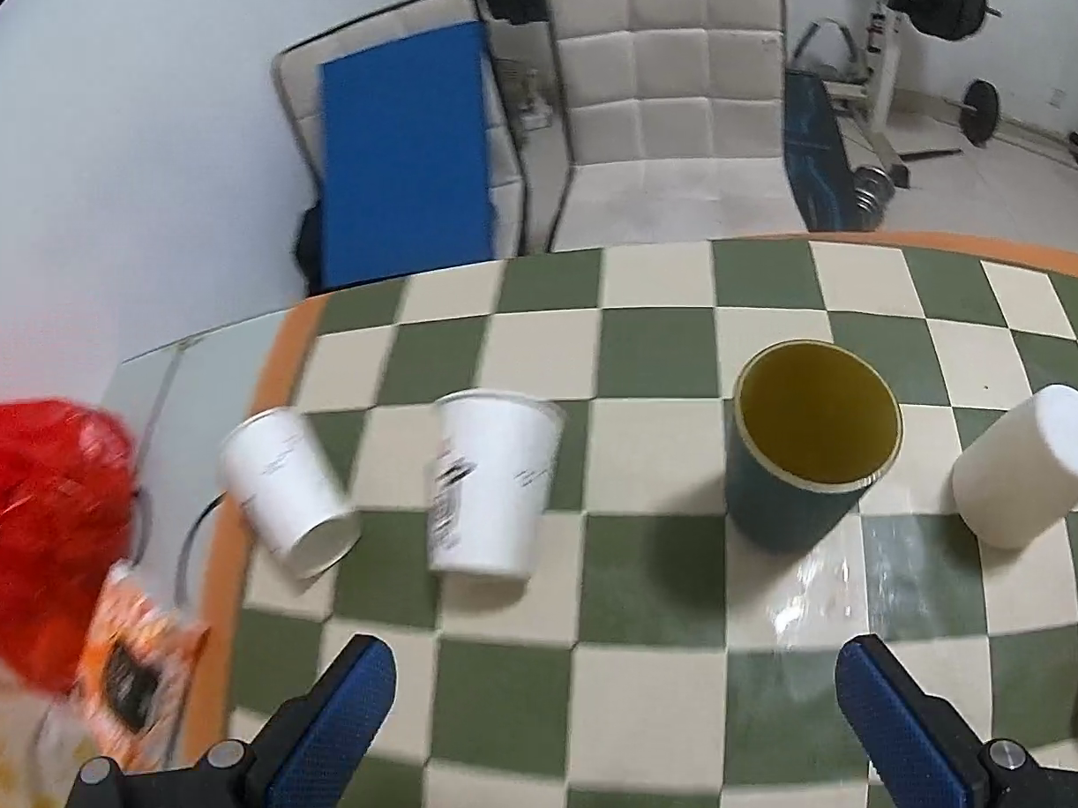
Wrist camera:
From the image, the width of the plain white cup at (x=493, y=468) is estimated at 6.0 centimetres.
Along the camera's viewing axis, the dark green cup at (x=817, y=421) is 24.3 centimetres out.
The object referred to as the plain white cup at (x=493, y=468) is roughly 9.1 centimetres long.
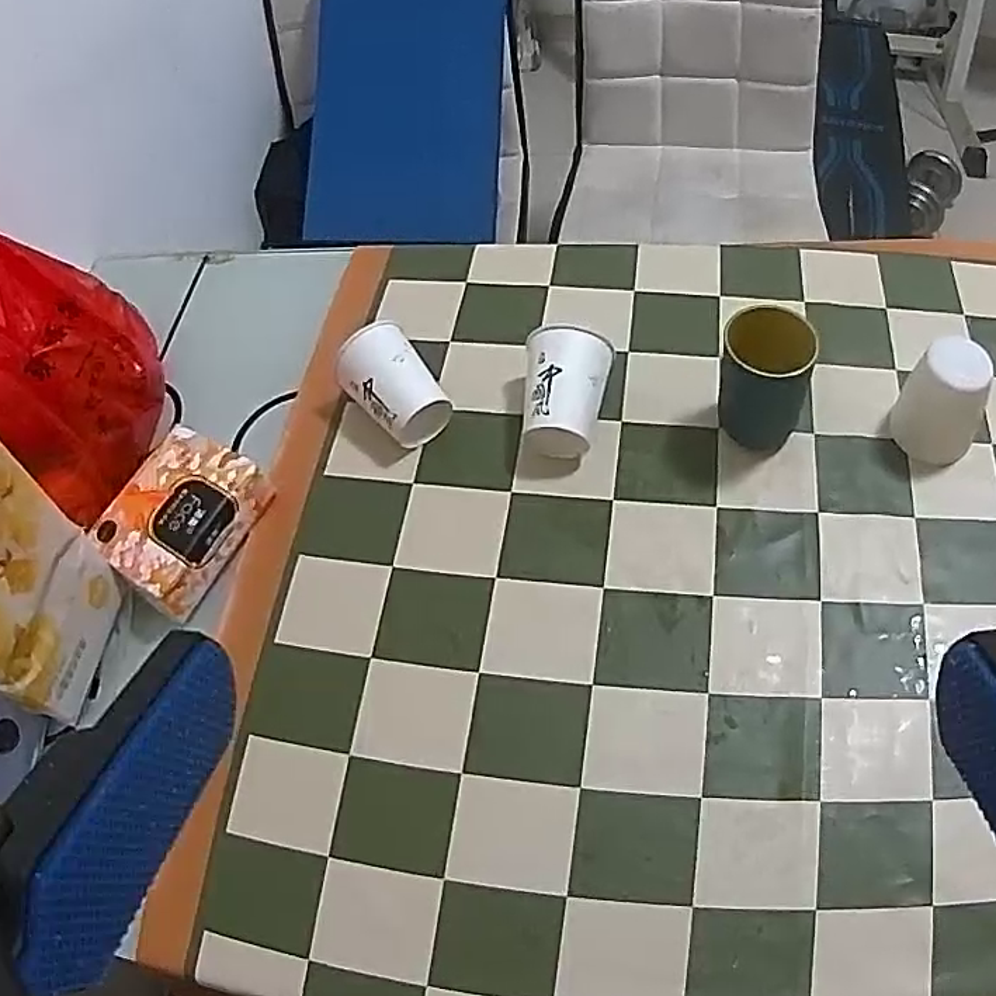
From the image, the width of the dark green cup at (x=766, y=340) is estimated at 6.7 centimetres.
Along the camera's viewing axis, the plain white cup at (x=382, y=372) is 67.5 centimetres out.
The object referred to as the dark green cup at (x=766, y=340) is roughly 11.4 centimetres long.
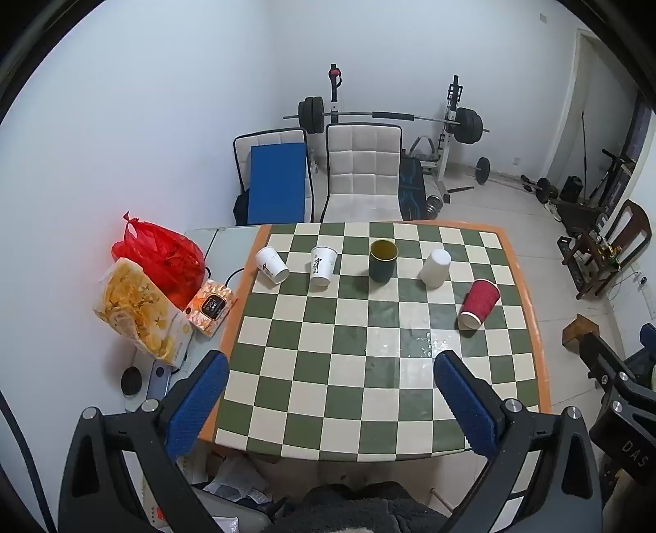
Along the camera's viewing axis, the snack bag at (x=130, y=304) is 40.1 centimetres out.
